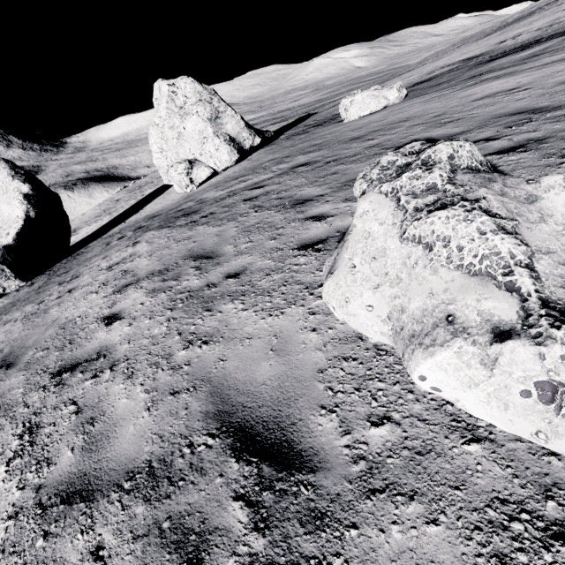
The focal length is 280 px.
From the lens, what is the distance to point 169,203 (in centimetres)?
1756

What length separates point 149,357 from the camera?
3.56 metres

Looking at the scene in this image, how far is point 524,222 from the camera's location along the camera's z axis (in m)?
2.08

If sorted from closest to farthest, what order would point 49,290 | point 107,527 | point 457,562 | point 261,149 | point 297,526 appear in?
point 457,562 < point 297,526 < point 107,527 < point 49,290 < point 261,149

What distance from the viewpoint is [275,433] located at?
7.50 feet

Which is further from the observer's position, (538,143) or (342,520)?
(538,143)

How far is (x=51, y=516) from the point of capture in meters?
2.34

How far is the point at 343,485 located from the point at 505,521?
2.85 ft

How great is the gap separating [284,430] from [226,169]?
58.3 feet

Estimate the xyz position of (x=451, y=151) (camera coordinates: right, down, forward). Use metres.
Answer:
(1.62, -1.25, 2.70)

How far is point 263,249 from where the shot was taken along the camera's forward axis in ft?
16.6

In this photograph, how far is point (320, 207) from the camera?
5805mm

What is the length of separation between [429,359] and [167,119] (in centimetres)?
1879

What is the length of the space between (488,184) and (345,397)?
2.16 metres

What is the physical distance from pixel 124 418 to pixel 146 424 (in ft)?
1.10

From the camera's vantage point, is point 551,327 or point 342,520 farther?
point 342,520

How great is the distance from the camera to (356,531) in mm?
1667

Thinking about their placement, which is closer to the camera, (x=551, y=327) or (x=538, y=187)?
(x=551, y=327)

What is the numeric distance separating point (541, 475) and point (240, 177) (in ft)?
41.1

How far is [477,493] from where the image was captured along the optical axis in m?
1.64

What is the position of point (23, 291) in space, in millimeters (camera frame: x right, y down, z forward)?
(-11157, 399, 12164)

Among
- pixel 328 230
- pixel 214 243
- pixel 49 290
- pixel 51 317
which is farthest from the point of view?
pixel 49 290

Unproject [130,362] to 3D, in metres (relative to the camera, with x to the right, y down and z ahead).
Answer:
(-1.94, 1.02, 3.61)
